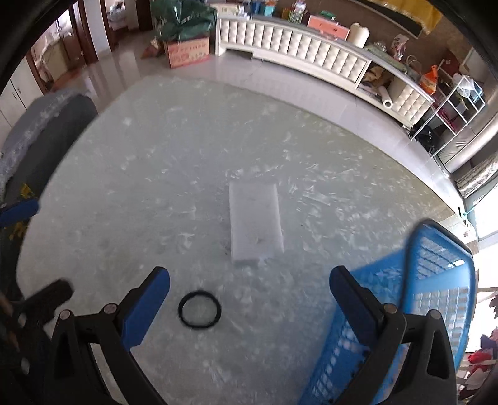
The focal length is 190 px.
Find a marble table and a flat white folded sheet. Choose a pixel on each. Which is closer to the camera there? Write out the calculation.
Marble table: pixel (156, 174), depth ≈ 22.0 cm
Flat white folded sheet: pixel (255, 221), depth ≈ 19.4 cm
Compare the depths: 19.4 < 22.0
Answer: flat white folded sheet
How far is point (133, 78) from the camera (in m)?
1.031
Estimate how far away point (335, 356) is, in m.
0.137
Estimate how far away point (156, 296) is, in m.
0.083
